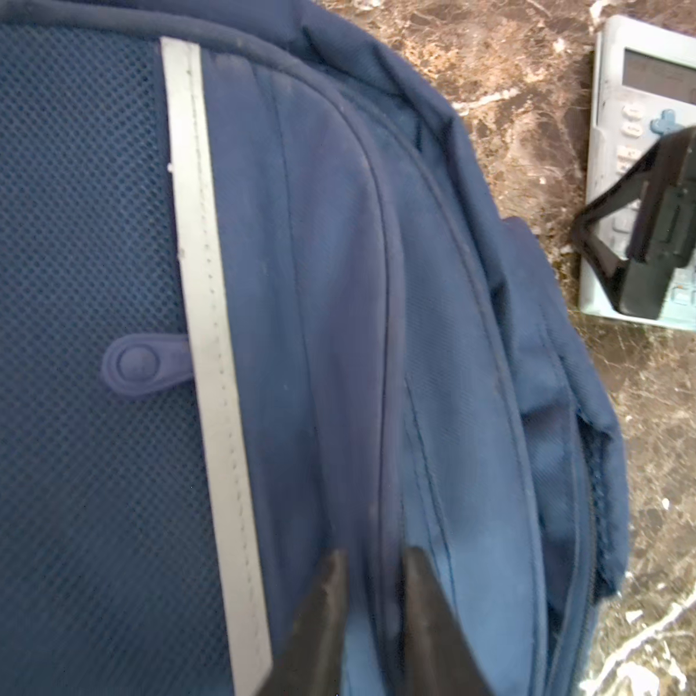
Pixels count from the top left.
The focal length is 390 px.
In the camera picture, the jaws need to travel toward the bag at pixel column 132, row 175 by going up.
From where the picture was taken, the bag at pixel column 132, row 175 is about 4 inches away.
The off-center distance of the bag at pixel column 132, row 175 from the gripper centerline is 2 inches left.
